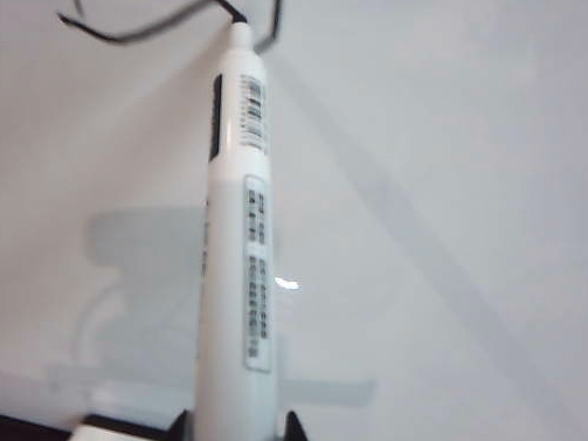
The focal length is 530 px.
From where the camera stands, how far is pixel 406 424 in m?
0.320

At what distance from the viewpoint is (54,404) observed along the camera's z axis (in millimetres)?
397

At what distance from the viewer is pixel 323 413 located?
1.082 feet

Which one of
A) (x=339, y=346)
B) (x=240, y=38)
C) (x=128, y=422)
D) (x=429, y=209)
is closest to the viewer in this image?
(x=240, y=38)

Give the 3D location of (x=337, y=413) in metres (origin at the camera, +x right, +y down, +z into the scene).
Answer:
(0.026, 0.118, 0.326)

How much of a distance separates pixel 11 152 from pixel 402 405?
24.0 cm

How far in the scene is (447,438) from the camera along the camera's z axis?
0.323 m

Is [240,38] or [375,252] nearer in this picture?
[240,38]

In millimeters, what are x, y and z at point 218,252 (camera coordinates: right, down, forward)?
(-16, 7, 113)

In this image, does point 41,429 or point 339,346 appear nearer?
point 339,346

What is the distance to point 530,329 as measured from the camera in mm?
240

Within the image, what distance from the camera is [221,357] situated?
0.099m

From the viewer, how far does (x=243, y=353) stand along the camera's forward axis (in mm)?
100

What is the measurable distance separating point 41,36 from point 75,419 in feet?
1.056

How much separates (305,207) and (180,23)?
8.3cm

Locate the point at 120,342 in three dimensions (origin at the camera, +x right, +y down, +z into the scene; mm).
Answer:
(-103, 72, 317)

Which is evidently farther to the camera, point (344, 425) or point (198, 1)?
point (344, 425)

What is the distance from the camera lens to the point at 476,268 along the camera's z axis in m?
0.220

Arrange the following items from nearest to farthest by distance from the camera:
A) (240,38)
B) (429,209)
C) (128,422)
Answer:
(240,38) < (429,209) < (128,422)

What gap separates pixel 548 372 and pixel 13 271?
0.279 meters

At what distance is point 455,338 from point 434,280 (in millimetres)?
43

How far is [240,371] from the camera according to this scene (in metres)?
0.097

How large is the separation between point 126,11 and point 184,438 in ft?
0.445
